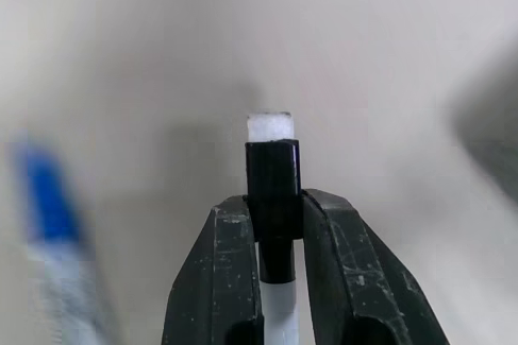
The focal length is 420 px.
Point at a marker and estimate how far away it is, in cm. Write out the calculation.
Pixel: (72, 299)
Opposite edges: (37, 284), (93, 268)
Apparent size = sqrt((93 - 37)^2 + (284 - 268)^2) = 58 px
True size: about 1.7 cm
Depth = focal length * true size / apparent size = 420 * 1.7 / 58 = 12.3 cm
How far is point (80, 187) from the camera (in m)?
0.122
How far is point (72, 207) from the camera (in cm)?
12.2
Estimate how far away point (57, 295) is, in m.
0.114
